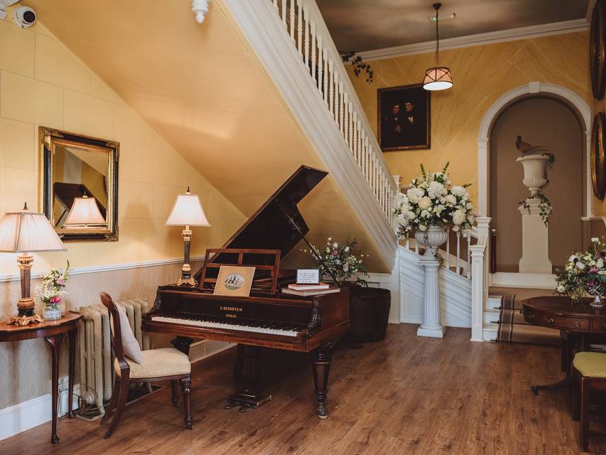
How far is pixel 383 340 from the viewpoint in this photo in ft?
18.0

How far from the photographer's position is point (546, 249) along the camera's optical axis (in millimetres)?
7025

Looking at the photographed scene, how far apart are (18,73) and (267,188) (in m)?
2.38

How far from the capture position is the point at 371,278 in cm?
640

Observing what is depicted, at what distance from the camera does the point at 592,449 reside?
113 inches

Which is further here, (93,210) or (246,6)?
(93,210)

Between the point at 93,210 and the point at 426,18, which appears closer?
the point at 93,210

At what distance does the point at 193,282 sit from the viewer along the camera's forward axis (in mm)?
3912

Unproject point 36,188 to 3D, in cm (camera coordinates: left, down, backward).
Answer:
(181, -27, -338)

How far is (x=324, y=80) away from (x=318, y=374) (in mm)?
2464

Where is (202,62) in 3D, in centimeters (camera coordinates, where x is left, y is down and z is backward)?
(70, -115, -347)

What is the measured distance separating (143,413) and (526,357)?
11.6 feet

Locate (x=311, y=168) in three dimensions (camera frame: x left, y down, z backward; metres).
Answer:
(-0.06, -0.44, -3.72)

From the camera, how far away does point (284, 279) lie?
13.0ft

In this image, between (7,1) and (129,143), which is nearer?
(7,1)

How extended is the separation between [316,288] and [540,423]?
67.0 inches

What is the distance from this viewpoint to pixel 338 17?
21.4 ft

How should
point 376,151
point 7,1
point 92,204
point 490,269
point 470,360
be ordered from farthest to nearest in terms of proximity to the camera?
point 490,269 → point 376,151 → point 470,360 → point 92,204 → point 7,1

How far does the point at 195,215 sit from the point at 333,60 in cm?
187

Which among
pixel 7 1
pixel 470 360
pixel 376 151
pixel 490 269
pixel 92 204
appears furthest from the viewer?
pixel 490 269

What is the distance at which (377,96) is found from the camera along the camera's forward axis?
7.78 m

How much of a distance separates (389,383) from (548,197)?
5257mm

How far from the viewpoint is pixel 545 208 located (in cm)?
699
